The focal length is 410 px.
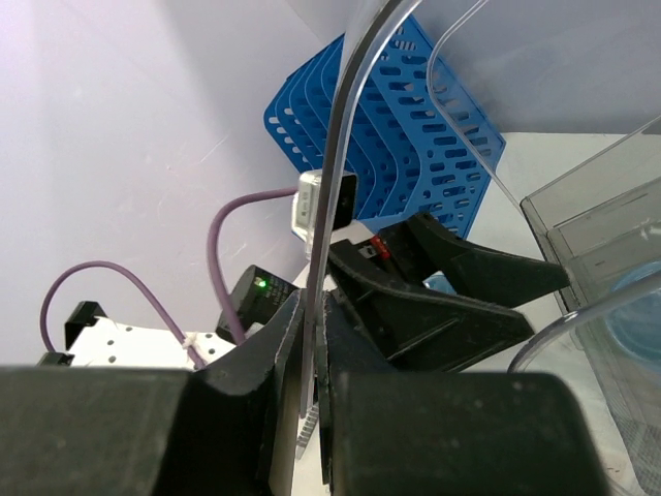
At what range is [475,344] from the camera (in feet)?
0.693

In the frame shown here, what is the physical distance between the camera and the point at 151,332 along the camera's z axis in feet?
1.342

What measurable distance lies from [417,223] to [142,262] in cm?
71.1

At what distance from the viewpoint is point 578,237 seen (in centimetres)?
36.5

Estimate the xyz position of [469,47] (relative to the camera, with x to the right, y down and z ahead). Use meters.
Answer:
(0.211, -0.315, 0.609)

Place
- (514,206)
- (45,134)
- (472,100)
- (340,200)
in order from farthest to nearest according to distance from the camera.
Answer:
(45,134), (472,100), (514,206), (340,200)

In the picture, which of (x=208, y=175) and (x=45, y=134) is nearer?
(x=45, y=134)

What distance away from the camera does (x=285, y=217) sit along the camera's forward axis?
95.0cm

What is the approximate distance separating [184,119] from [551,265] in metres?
0.753

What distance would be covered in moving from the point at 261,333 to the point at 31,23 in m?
0.821

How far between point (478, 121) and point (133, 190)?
0.661 meters

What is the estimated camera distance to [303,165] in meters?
0.811

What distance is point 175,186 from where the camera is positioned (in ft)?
2.749

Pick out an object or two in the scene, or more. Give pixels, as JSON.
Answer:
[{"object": "clear lid", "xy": [346, 125]}]

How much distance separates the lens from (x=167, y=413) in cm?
3.8

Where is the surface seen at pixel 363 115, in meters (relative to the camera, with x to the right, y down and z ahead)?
(0.050, -0.217, 0.631)

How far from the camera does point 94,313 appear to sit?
43.0 centimetres

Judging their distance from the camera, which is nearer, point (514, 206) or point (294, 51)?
point (514, 206)
